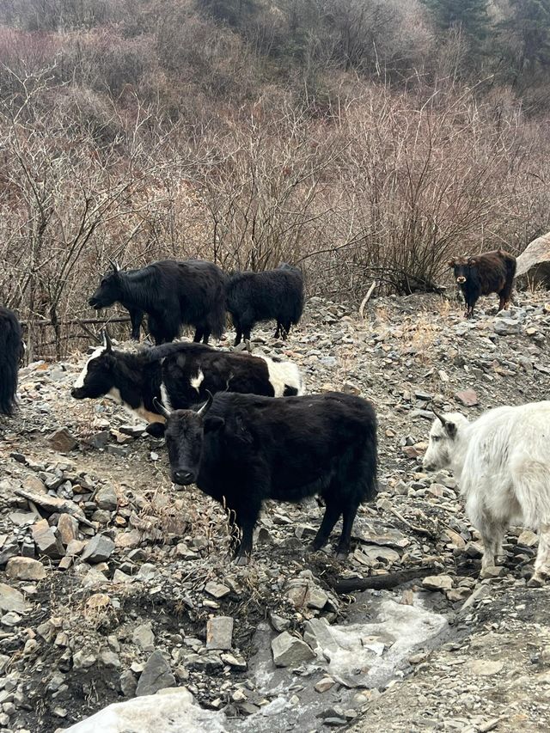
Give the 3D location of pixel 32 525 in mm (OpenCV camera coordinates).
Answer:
(-1712, 1121, 5438)

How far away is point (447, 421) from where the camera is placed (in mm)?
6008

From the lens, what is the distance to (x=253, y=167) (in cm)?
1342

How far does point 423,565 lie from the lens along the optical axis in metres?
5.66

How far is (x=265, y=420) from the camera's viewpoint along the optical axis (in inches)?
220

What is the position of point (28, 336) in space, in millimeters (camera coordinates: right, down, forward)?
(-3407, -416, 10672)

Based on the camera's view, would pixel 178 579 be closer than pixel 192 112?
Yes

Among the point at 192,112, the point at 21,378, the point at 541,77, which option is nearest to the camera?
the point at 21,378

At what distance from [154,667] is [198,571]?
3.05 ft

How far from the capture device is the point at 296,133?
46.7ft

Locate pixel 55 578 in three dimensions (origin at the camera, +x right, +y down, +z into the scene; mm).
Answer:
(-1426, 1378, 5008)

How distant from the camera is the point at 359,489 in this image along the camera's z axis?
18.9 feet

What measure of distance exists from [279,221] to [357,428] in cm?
860

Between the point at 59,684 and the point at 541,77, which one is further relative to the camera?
the point at 541,77

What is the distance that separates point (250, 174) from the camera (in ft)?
44.4

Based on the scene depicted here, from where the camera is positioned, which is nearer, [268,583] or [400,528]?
[268,583]

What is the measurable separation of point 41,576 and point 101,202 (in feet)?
22.4

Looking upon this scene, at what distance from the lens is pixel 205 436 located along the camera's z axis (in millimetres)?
5395

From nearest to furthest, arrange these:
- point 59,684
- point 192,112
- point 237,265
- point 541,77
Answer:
point 59,684, point 237,265, point 192,112, point 541,77

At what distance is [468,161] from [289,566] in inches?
440

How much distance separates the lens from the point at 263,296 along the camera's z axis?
11.1m

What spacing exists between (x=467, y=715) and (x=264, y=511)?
300 cm

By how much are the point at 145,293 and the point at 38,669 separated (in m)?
5.94
